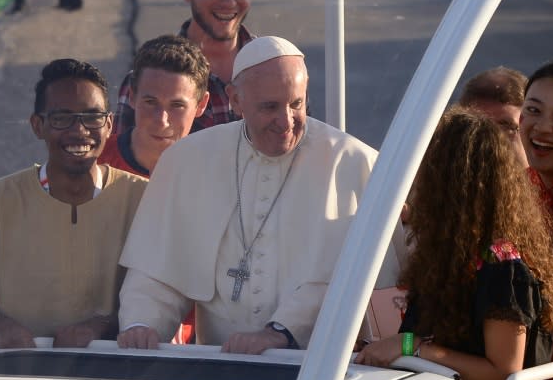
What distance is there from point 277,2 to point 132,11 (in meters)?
0.67

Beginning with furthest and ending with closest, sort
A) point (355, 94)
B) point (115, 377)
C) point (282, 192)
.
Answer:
point (355, 94) → point (282, 192) → point (115, 377)

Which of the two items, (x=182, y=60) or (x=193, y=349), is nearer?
(x=193, y=349)

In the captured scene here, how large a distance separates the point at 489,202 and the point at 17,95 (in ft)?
7.35

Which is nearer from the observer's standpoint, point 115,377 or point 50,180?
point 115,377

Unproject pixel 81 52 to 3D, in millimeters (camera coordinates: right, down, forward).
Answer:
(-597, -421, 7681)

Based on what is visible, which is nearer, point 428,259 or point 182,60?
point 428,259

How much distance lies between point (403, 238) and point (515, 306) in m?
0.64

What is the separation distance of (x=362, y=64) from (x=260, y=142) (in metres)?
1.22

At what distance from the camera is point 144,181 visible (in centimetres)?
697

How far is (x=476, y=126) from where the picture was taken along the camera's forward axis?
595 centimetres

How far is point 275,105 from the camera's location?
6.81 meters

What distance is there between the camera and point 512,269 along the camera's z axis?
582 cm

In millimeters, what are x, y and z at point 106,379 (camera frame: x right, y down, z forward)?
(-373, 416, 5505)

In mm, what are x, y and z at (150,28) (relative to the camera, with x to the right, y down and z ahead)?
(-411, -527, 8179)

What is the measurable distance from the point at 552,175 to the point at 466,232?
1.09 meters

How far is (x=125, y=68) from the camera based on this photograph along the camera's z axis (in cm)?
757

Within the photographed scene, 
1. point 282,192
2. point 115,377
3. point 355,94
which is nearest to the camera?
point 115,377

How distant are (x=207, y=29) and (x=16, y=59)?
650 millimetres

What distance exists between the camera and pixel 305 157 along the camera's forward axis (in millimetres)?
6870

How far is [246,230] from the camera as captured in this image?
22.3 feet

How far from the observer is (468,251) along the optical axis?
586cm

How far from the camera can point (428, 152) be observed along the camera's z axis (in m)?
5.97
